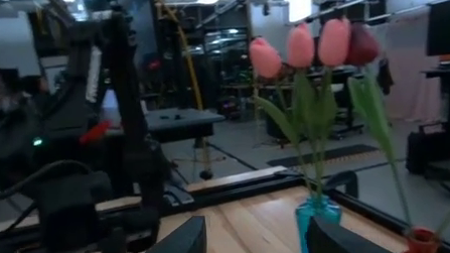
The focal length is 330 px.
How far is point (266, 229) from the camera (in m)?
0.614
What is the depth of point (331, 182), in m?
0.728
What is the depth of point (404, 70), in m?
4.981
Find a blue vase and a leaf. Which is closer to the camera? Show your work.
Blue vase: at (319, 208), depth: about 48.8 cm
Leaf: at (279, 117), depth: about 42.5 cm
Compare the depths: 42.5 < 48.8
Answer: leaf
